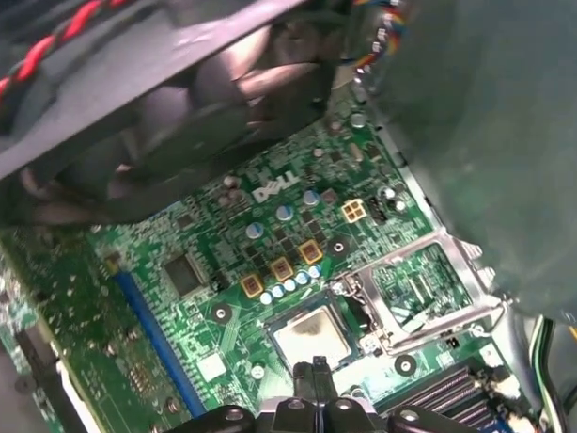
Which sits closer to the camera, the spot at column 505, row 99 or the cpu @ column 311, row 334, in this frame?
The spot at column 505, row 99.
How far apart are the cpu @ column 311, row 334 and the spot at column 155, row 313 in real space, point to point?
0.09 meters.
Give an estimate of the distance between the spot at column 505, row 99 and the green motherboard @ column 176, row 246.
0.17 meters.
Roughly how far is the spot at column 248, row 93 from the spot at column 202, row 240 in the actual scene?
0.11 meters.
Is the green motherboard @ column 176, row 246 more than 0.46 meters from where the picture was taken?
No.
